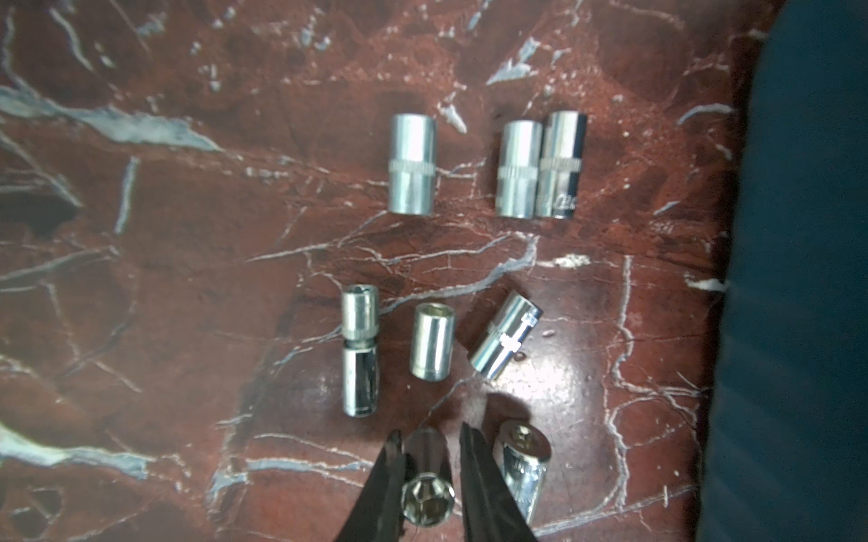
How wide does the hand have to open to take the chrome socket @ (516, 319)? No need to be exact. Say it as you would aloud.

One centimetre.

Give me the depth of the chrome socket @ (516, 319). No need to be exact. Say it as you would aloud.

Nine centimetres.

